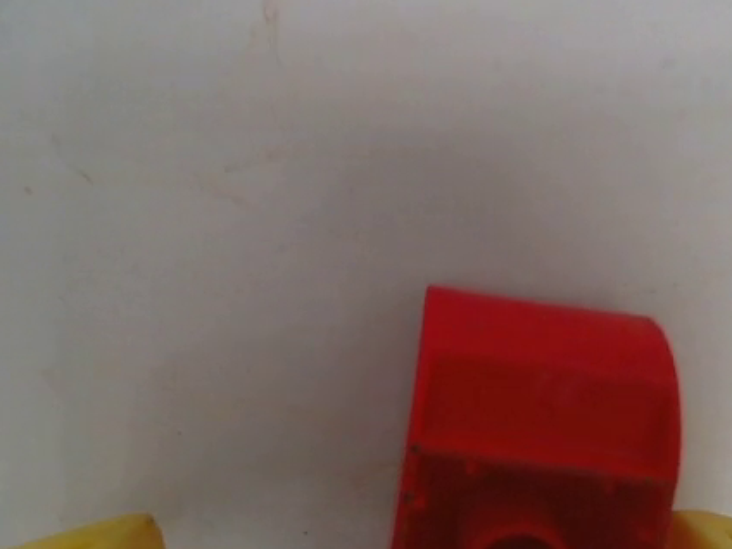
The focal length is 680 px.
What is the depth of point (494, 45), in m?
0.095
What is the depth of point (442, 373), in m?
0.081
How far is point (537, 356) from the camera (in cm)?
8.2
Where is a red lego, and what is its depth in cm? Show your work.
Location: (544, 444)
Edge pixels: (399, 498), (664, 536)
Span in pixels = √((664 − 399)² + (536 − 498)²) = 268 px
Actual span ≈ 3.2 cm
Distance = focal length × actual span / span in pixels = 680 × 3.2 / 268 = 8.1 cm
